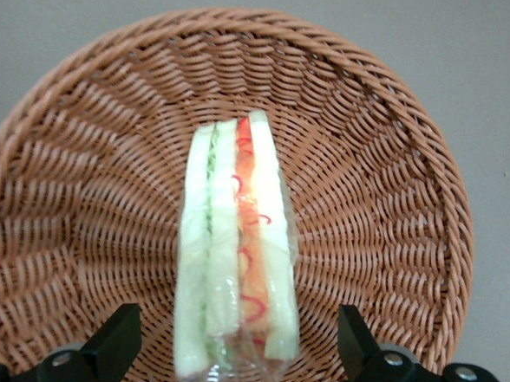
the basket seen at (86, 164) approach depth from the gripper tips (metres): 0.074
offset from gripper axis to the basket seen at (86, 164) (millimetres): 109 left; 67 up
